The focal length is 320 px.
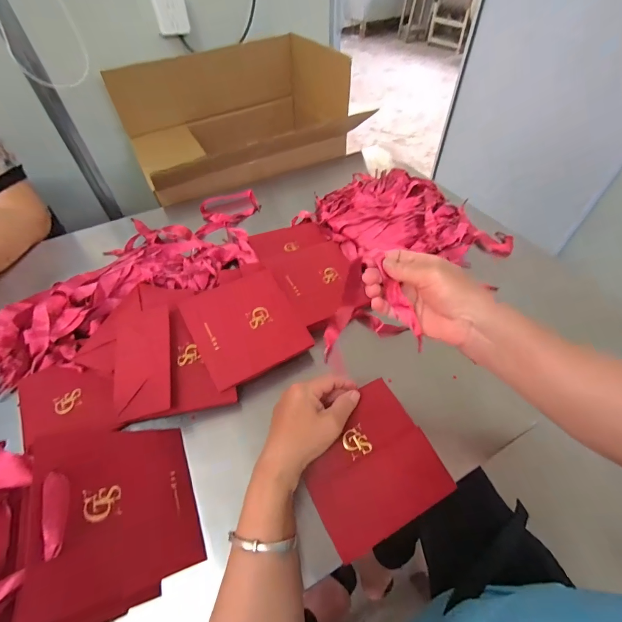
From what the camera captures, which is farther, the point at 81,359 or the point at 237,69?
the point at 237,69

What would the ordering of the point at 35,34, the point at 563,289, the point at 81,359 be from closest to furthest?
the point at 81,359, the point at 563,289, the point at 35,34

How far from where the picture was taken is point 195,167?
898 millimetres

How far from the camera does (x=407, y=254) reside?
337 mm

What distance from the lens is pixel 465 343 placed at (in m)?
0.300

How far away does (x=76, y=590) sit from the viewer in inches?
9.79

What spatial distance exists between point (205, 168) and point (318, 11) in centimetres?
90.2

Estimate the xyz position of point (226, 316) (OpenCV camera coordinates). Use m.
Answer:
(-0.114, 0.008, 0.435)

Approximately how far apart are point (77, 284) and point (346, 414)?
45.7cm

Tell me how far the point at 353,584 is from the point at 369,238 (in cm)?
77.7

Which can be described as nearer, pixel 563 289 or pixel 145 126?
pixel 563 289

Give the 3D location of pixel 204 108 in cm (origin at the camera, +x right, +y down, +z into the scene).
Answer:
(-39.0, -74.4, 117.7)

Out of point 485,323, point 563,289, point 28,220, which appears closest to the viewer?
point 485,323

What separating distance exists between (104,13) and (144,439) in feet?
4.733

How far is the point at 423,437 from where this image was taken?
1.169 feet

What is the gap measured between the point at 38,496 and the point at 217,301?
0.264m

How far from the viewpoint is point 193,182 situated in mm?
915

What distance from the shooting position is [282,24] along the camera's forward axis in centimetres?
134.5

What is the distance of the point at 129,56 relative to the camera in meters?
1.169

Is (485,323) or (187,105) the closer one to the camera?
(485,323)

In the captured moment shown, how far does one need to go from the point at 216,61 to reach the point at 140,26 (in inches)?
14.82

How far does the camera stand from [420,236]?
54.2cm

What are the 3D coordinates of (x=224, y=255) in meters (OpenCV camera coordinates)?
(-0.148, -0.095, 0.549)
